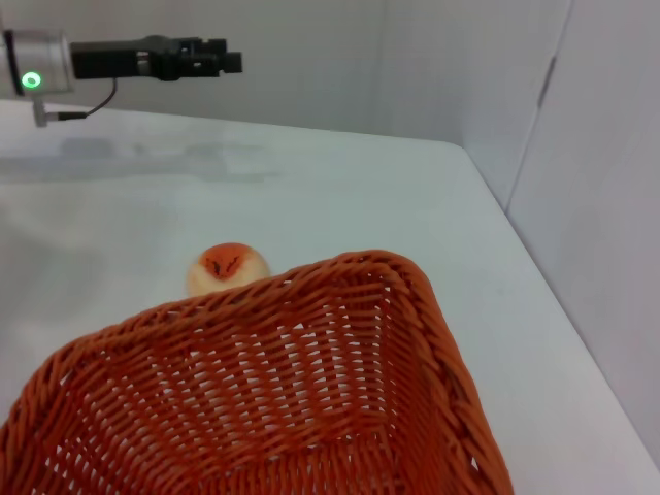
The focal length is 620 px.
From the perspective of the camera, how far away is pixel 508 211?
0.682 meters

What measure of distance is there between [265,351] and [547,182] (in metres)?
0.367

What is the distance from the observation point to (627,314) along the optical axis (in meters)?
0.466

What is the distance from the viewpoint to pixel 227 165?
2.304 feet

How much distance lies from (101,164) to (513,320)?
449 millimetres

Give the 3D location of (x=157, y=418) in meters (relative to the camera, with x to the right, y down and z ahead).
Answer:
(-0.098, 0.092, 0.343)

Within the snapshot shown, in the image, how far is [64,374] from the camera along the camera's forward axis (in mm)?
297

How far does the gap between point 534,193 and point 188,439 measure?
16.51 inches

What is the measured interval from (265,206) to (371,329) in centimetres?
30.5

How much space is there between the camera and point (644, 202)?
45.1cm

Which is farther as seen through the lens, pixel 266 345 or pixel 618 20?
pixel 618 20

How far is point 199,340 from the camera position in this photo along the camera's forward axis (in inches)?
13.04

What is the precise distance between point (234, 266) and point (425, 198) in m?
0.307

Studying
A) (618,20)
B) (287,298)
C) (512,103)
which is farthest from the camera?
(512,103)

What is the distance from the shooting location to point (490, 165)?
2.423 feet

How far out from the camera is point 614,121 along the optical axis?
491 millimetres

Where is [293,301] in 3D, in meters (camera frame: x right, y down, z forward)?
(-0.024, 0.029, 0.340)

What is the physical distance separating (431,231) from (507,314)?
13.2cm

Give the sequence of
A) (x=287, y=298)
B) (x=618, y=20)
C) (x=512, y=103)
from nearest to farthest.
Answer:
(x=287, y=298), (x=618, y=20), (x=512, y=103)

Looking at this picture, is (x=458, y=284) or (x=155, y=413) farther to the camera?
(x=458, y=284)

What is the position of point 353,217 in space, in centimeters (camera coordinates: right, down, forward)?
(1.7, -3.3, 63.5)

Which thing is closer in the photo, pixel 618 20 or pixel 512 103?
pixel 618 20

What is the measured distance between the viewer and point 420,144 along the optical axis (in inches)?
32.23
